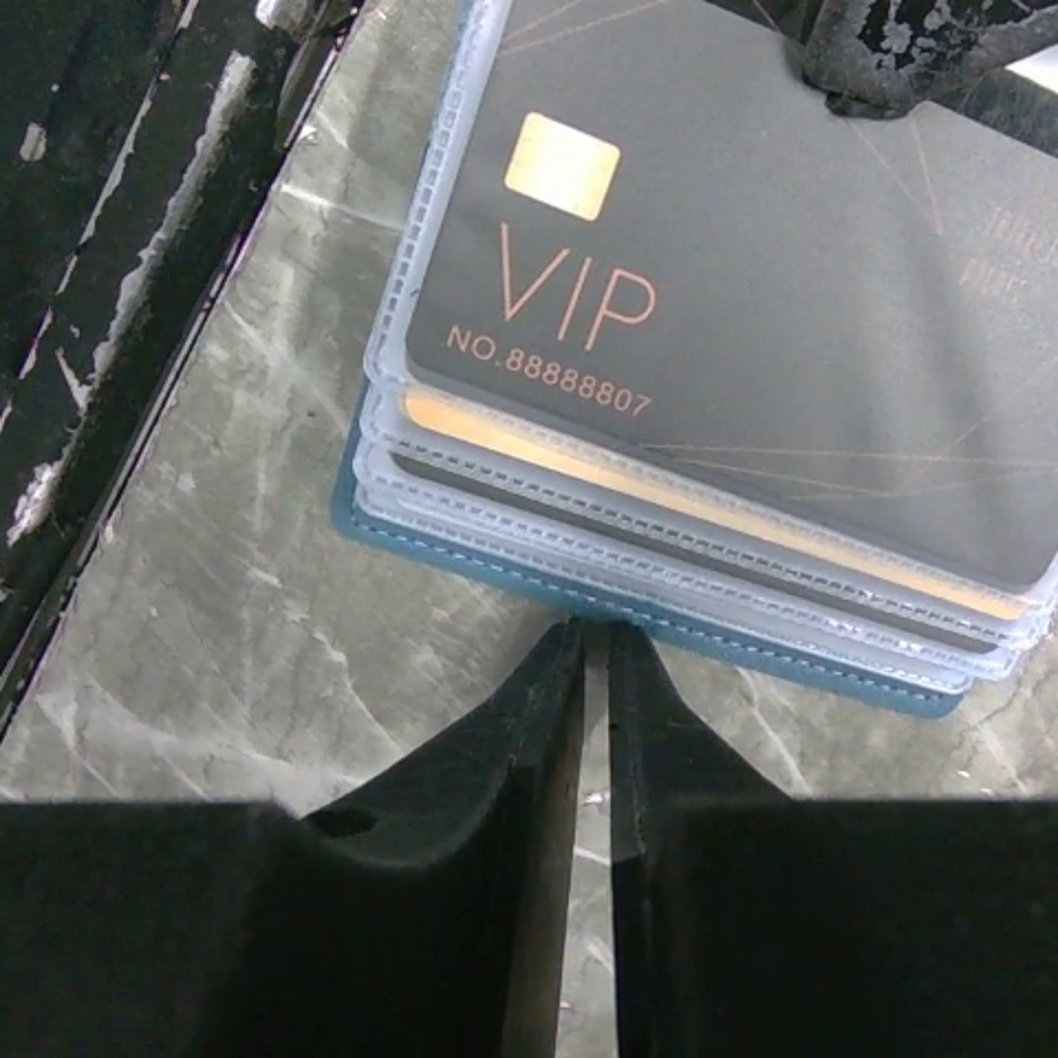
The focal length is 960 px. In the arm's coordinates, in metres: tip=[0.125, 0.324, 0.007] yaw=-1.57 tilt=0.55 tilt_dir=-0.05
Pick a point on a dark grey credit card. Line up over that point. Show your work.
Dark grey credit card: pixel (843, 309)
Where the gripper would land: (593, 635)
Gap right in the picture ≈ 0.031 m
Gap up in the picture ≈ 0.054 m
Picture right, in the arm's axes = (cos(yaw), sin(yaw)) = (cos(-1.57), sin(-1.57)) = (0.001, -1.000)
Picture up, in the arm's axes = (-sin(yaw), cos(yaw)) = (1.000, 0.001)
Move = gap right · picture right + gap up · picture up = 0.031 · (0.001, -1.000) + 0.054 · (1.000, 0.001) = (0.054, -0.031) m
Goal = tip + move = (0.125, 0.324) + (0.054, -0.031) = (0.179, 0.293) m
Length of the move = √(0.054² + (-0.031)²) = 0.062 m
Lined up before the move (within 0.02 m)? 0.062 ≥ 0.02, so no
